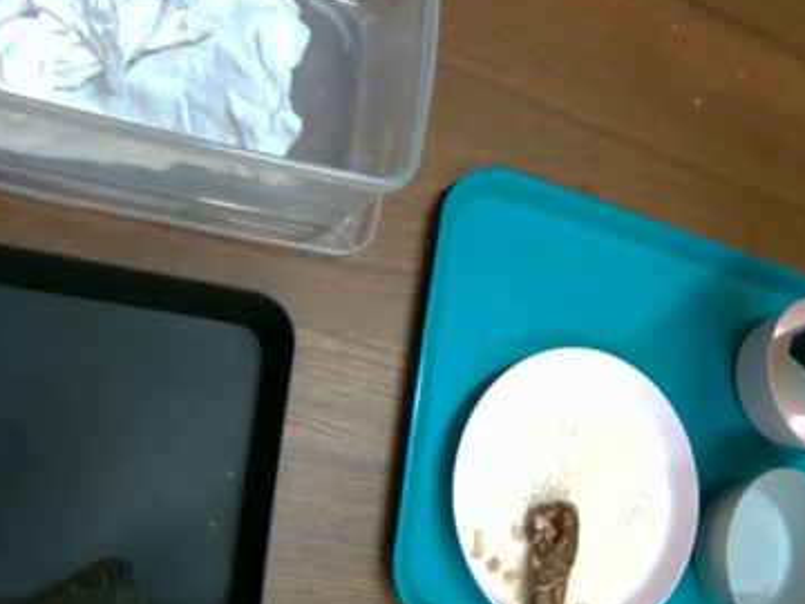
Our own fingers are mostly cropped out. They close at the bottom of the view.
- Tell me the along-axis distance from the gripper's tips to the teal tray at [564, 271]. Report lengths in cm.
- Something like 41.6 centimeters.
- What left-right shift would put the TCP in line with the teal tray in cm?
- Just about 4.9 centimeters to the right.
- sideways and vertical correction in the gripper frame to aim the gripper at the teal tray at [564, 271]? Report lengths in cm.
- Move 4.9 centimeters to the right and 11.3 centimeters down.
